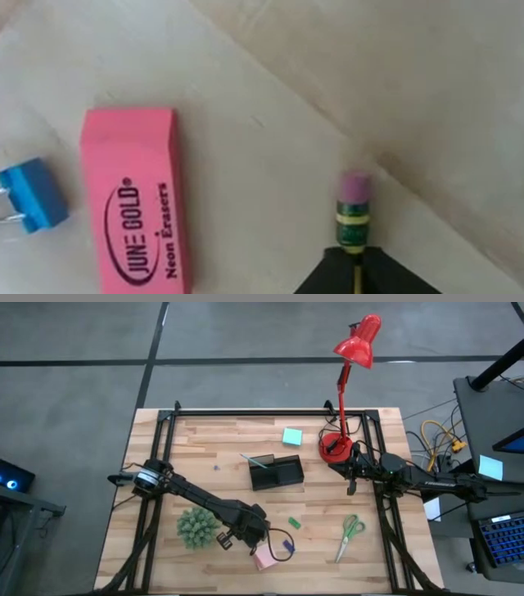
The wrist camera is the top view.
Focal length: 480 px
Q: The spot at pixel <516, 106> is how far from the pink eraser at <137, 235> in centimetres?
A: 8.5
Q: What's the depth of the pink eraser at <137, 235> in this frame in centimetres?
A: 10.7
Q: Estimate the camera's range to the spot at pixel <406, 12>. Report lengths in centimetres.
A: 9.6
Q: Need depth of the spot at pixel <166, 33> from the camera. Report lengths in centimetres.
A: 10.2
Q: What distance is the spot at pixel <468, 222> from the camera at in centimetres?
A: 10.2
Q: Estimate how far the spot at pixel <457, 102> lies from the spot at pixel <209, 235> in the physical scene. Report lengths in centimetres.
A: 6.1
